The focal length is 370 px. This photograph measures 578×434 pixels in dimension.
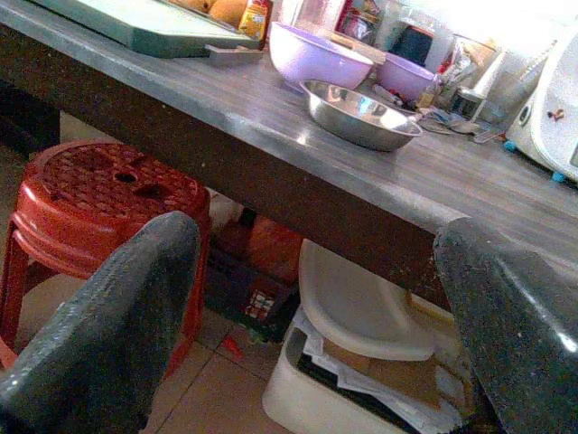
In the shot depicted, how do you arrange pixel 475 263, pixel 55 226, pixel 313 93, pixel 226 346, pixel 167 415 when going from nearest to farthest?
pixel 475 263
pixel 313 93
pixel 55 226
pixel 167 415
pixel 226 346

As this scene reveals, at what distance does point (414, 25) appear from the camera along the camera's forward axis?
79.7 centimetres

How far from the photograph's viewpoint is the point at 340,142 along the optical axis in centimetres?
35.3

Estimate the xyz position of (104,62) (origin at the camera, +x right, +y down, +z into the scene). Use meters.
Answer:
(-0.170, -0.136, 0.333)

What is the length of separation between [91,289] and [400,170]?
12.28 inches

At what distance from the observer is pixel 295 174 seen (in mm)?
325

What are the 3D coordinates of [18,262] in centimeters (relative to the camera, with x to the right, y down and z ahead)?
(-45.4, 8.6, 60.9)

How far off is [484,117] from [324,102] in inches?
25.21

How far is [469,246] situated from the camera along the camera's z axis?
85 mm

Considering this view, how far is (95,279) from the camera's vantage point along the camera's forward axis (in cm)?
6.6

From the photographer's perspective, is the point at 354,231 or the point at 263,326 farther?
the point at 263,326

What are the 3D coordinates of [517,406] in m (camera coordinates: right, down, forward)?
(0.043, 0.037, 0.069)

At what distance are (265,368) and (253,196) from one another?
708 mm

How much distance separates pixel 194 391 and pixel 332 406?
1.072 feet

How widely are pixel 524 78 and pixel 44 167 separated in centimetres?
93.7

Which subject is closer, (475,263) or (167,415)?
(475,263)

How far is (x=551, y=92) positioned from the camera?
611mm

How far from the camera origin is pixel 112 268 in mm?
69

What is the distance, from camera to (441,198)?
310 millimetres

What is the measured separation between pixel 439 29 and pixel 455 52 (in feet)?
0.212

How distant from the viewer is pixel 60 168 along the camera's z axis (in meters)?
0.585

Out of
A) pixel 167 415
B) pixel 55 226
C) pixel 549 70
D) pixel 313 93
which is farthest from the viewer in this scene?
pixel 167 415

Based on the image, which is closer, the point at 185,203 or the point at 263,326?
the point at 185,203
